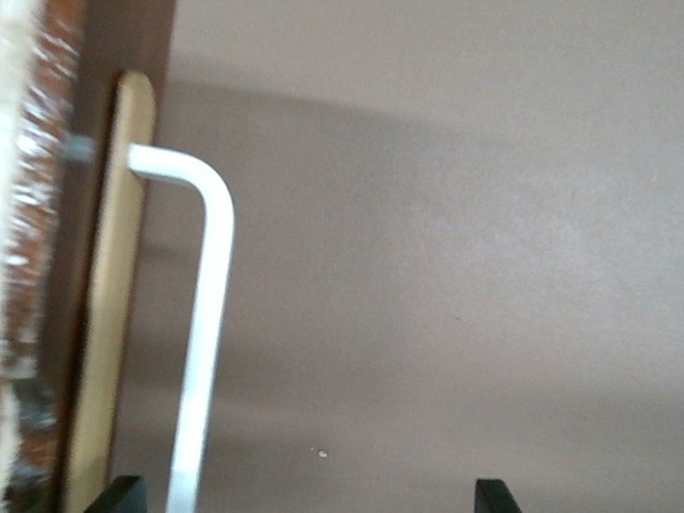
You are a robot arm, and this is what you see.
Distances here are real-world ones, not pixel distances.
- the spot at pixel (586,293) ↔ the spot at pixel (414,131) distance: 13 centimetres
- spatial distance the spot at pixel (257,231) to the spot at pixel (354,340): 8 centimetres
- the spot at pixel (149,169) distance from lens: 15 centimetres
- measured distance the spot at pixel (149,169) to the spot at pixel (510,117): 22 centimetres
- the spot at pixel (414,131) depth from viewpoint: 31 centimetres
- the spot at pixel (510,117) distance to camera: 31 centimetres
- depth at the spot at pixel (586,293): 31 centimetres
